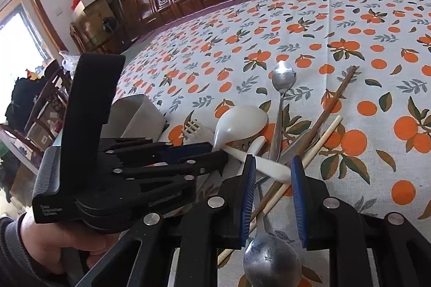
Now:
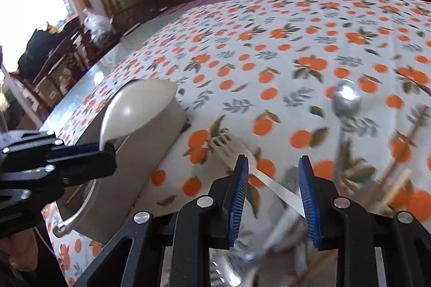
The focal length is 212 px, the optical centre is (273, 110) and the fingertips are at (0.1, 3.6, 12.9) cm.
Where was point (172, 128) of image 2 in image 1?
[154, 129]
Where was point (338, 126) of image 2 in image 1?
[278, 97]
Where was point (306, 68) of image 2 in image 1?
[253, 61]
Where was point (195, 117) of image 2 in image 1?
[172, 118]
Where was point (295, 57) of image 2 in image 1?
[245, 55]
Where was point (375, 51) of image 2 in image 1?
[312, 34]
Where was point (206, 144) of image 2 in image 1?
[181, 134]
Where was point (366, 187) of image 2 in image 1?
[303, 136]
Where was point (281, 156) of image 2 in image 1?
[236, 129]
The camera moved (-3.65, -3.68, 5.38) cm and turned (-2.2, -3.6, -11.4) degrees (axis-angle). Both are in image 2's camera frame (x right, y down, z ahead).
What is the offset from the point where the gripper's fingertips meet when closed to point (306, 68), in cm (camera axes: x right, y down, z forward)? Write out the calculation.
In image 1: (253, 61)
Lens distortion: small
Without the rotation = (253, 61) rotated by (2.2, 3.6, 11.4) degrees = (277, 51)
Parallax in x = 277 - 306 = -29 px
Pixels from centre = 277 - 273 = 4 px
Depth = (focal length * move right - pixels from centre * move ahead) / parallax = (212 * (-3.65) - 4 * 5.38) / (-29) = (-773.8 - 21.52) / (-29) = -795.32 / (-29) = 27.4 cm
Right of the camera ≈ 4.4 cm
Down from the camera ≈ -5.6 cm
Offset = (right, down, depth) - fingertips = (4.4, -5.6, 27.4) - (0.1, 3.6, 12.9) = (4.3, -9.2, 14.5) cm
Between the fingers? no
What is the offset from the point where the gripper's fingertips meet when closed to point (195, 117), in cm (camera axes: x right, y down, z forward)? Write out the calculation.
In image 1: (172, 118)
Lens distortion: too large to triangulate
Estimated depth ≈ 25.2 cm
Right of the camera ≈ -9.7 cm
Down from the camera ≈ 0.9 cm
Offset = (right, down, depth) - fingertips = (-9.7, 0.9, 25.2) - (0.1, 3.6, 12.9) = (-9.8, -2.7, 12.3) cm
Between the fingers? no
